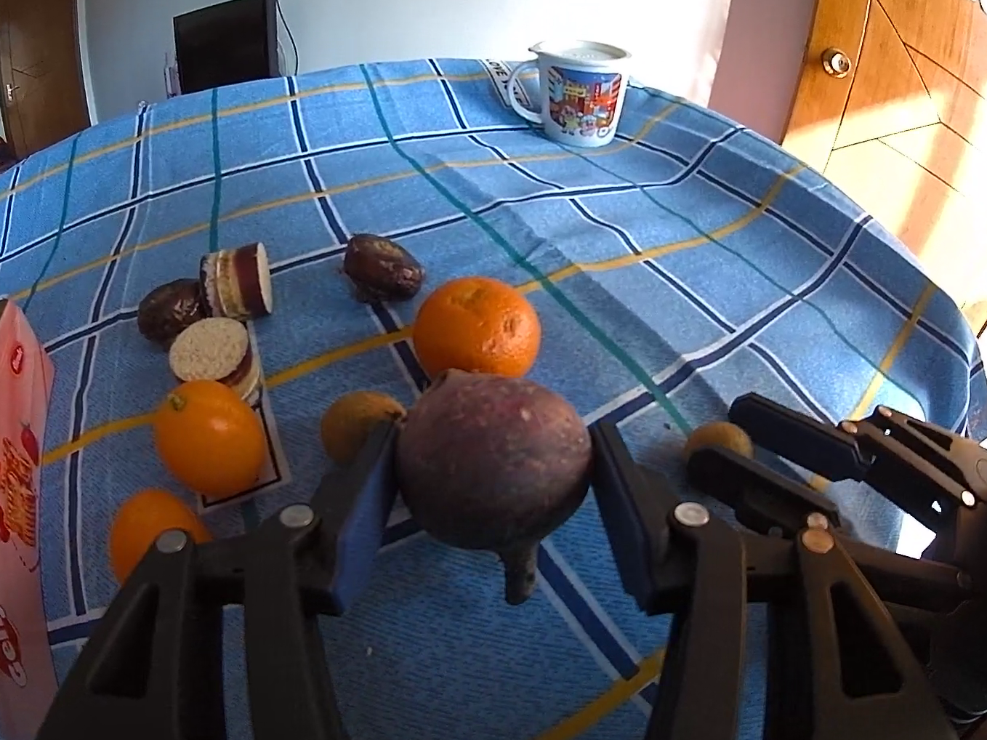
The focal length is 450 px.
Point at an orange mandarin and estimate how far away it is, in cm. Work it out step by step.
Position in the image: (476, 327)
Edge pixels: (411, 328), (540, 326)
Size in pixels = √((540 − 411)² + (328 − 326)²) = 129 px
Actual size ≈ 4.7 cm
Distance from the camera = focal length × actual size / size in pixels = 450 × 4.7 / 129 = 16.4 cm
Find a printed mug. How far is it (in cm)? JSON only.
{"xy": [580, 93], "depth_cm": 37.1}
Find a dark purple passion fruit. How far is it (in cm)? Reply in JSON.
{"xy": [494, 460], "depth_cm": 9.0}
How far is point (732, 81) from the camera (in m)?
0.847
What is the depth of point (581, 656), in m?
0.096
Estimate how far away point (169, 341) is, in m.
0.162
